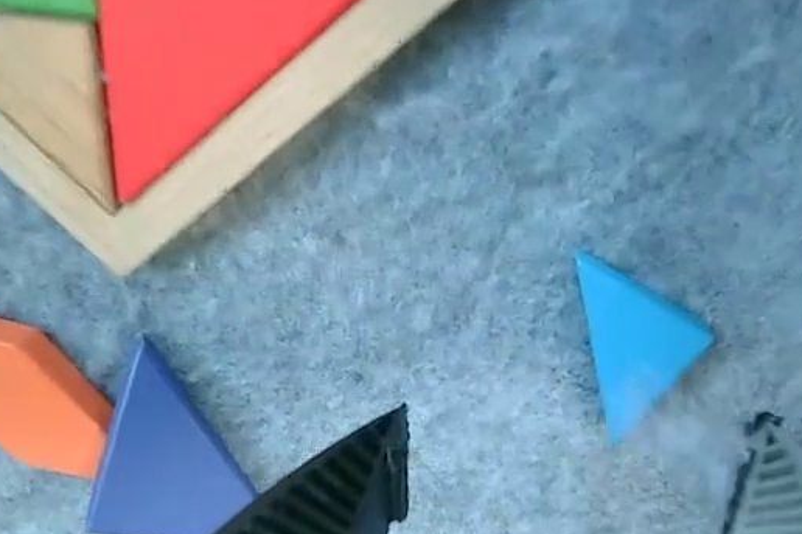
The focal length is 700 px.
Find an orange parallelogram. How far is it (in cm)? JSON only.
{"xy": [16, 388], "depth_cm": 15.7}
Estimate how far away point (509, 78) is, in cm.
12.9
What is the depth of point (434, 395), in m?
0.163
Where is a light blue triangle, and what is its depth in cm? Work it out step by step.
Location: (636, 339)
Edge pixels: (591, 347), (709, 326)
Size in pixels = √((709 - 591)² + (347 - 326)²) = 120 px
Real size ≈ 2.5 cm
Depth = focal length × real size / size in pixels = 700 × 2.5 / 120 = 14.6 cm
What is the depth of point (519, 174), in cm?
13.8
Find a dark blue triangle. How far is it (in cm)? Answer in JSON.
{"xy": [163, 449], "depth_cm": 16.3}
